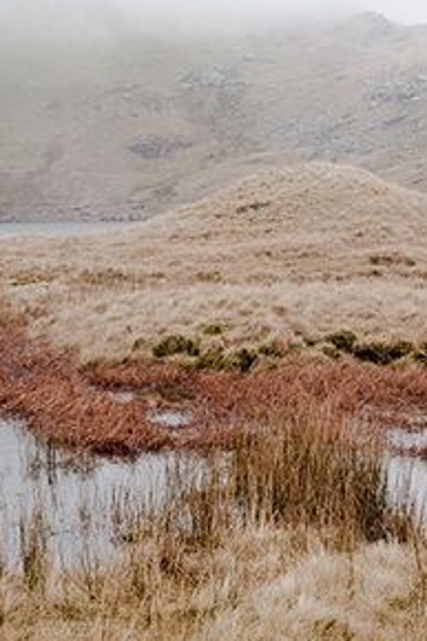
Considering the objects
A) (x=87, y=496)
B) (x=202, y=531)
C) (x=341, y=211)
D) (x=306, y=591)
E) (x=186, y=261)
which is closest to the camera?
(x=306, y=591)

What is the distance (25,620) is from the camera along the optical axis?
7.90 meters

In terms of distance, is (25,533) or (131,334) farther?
(131,334)

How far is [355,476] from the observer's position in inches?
440

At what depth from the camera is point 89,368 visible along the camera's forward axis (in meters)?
23.3

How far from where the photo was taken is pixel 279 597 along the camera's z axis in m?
8.22

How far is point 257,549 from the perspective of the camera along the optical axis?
9.63 meters

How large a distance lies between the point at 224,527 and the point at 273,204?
6107 centimetres

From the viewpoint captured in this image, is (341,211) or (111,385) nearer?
(111,385)

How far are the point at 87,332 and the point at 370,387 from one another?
10330mm

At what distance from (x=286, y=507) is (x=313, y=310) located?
17929 mm

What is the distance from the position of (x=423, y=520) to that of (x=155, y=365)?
1371 cm

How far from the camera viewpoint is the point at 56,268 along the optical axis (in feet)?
168

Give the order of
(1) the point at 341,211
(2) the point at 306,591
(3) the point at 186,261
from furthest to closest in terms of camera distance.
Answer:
1. (1) the point at 341,211
2. (3) the point at 186,261
3. (2) the point at 306,591

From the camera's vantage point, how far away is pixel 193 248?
57.4 metres

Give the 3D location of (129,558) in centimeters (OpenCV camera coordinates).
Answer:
(-91, 265, 920)

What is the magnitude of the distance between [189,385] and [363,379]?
14.9 feet

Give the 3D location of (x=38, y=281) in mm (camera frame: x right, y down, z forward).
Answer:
(-9300, -2056, 45090)

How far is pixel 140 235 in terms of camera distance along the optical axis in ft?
224

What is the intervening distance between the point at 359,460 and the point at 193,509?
121 inches

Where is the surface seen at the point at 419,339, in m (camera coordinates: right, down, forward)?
(6.46, 0.61, 25.04)

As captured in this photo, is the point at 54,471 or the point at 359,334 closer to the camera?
the point at 54,471

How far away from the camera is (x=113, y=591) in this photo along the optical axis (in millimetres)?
8285
